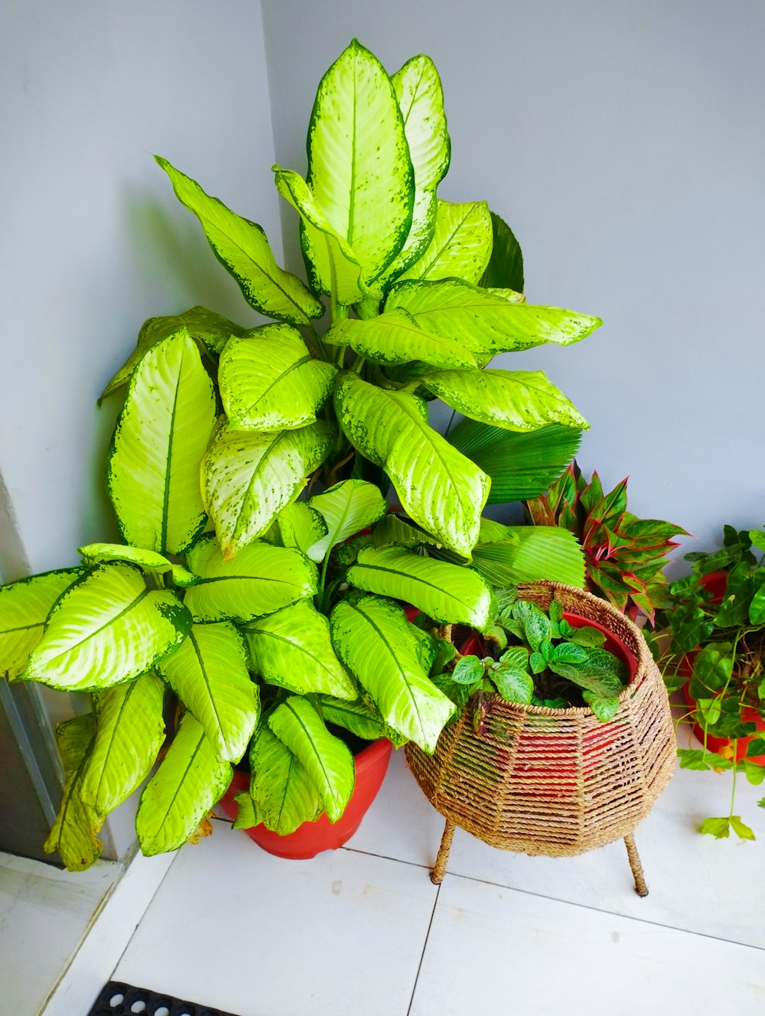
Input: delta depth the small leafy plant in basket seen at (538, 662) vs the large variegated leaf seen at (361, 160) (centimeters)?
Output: about 16.1 centimetres
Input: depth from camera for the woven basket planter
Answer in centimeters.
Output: about 115.5 centimetres
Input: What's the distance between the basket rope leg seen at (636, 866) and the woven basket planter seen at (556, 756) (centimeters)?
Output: about 28.3 centimetres
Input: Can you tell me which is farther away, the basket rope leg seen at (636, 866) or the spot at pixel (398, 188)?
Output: the basket rope leg seen at (636, 866)
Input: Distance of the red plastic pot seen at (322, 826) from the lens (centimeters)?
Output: about 128.9 centimetres
